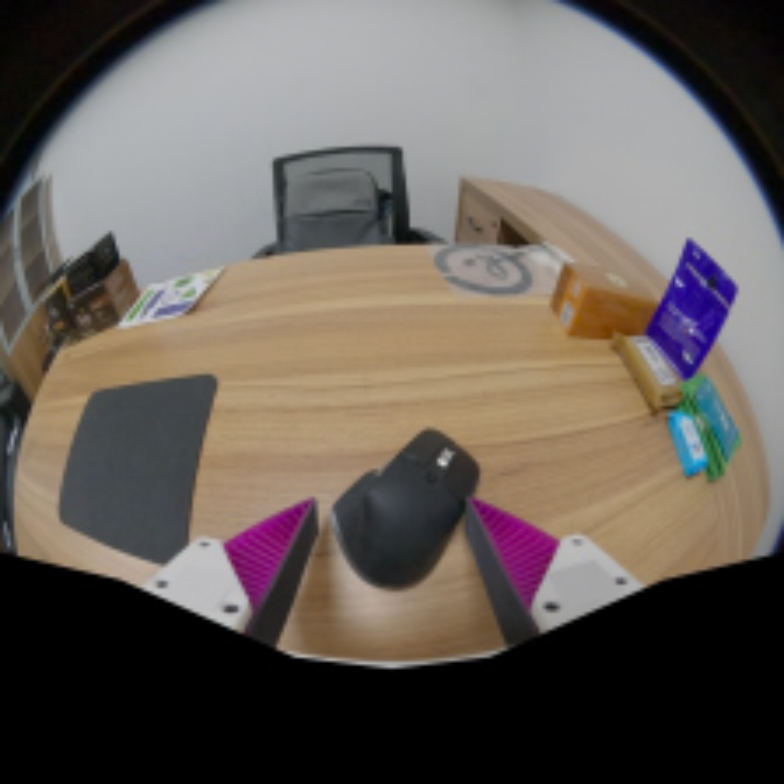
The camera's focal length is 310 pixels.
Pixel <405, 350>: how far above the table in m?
0.000
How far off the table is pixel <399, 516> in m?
0.045
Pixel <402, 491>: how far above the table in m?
0.048
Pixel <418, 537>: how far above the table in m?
0.035
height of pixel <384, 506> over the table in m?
0.047
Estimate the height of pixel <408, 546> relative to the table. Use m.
0.033
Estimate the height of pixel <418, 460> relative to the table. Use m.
0.041
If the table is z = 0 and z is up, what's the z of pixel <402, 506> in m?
0.046
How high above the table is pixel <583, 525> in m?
0.000
